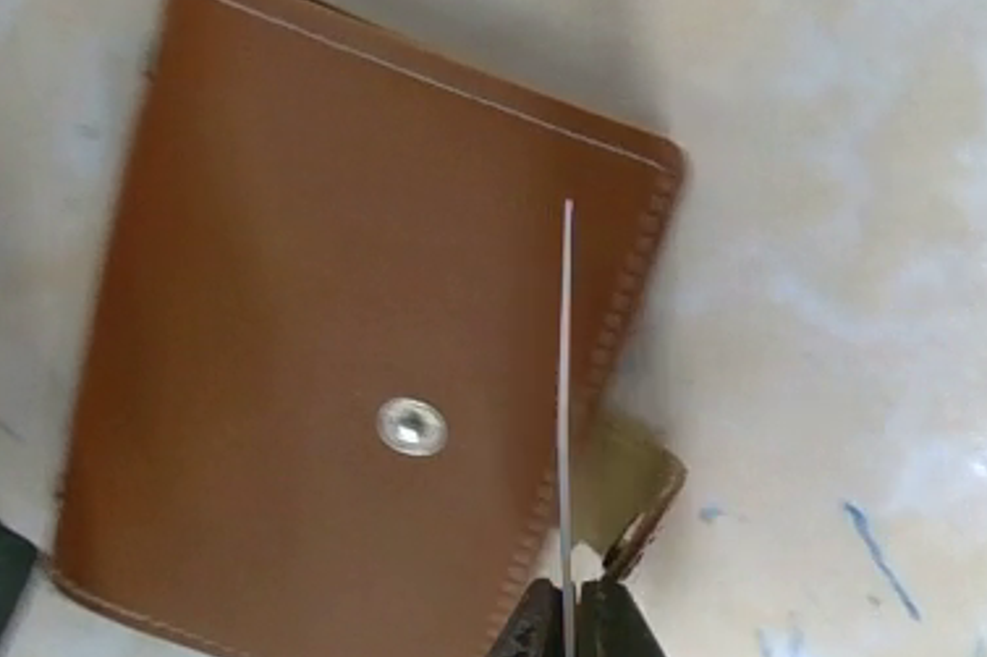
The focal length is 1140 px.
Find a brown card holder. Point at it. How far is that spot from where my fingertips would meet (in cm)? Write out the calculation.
Where the fingertips would meet: pixel (583, 598), depth ≈ 14.9 cm
Brown card holder: pixel (354, 179), depth ≈ 15.6 cm
Forward = object depth - fingertip depth = 15.6 - 14.9 = 0.7 cm
Right of the fingertips ≈ -3.2 cm
Down from the fingertips ≈ -5.7 cm
Straight-line distance = sqrt(forward^2 + right^2 + down^2) = sqrt(0.7^2 + (-3.2)^2 + (-5.7)^2) = 6.6 cm
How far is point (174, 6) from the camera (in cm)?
15.1
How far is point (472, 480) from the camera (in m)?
0.172
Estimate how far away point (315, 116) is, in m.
0.154
